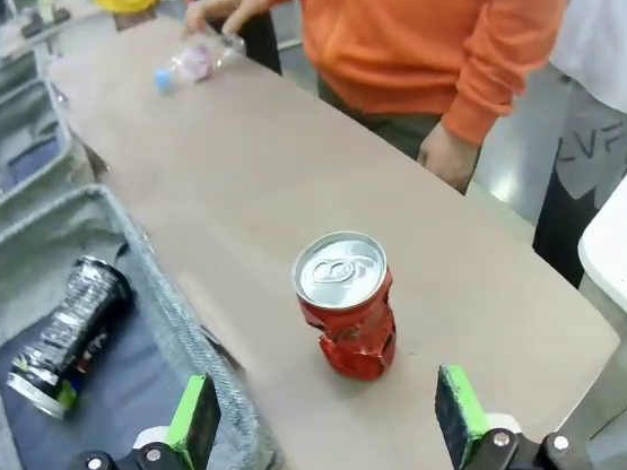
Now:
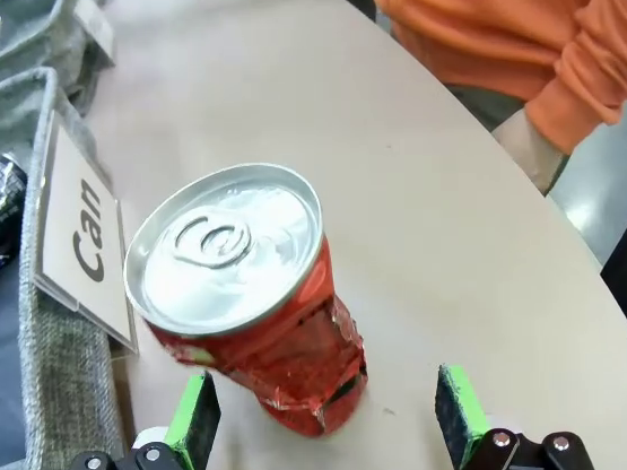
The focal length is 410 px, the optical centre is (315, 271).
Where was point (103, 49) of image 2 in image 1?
[99, 157]
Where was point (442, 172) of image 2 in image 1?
[393, 200]
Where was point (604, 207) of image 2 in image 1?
[523, 175]
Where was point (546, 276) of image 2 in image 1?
[479, 249]
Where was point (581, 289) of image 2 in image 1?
[505, 251]
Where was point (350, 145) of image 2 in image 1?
[327, 197]
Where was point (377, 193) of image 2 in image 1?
[357, 226]
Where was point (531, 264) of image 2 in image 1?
[468, 245]
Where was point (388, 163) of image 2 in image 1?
[356, 204]
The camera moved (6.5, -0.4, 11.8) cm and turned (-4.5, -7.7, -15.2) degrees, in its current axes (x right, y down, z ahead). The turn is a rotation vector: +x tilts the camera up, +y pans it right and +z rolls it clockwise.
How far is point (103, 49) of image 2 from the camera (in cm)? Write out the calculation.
Same point in image 1: (99, 157)
Lens distortion: too large to triangulate
Estimated depth ≈ 35.1 cm
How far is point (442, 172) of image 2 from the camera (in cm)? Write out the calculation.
Same point in image 1: (393, 200)
Lens distortion: too large to triangulate
Estimated depth ≈ 27.4 cm
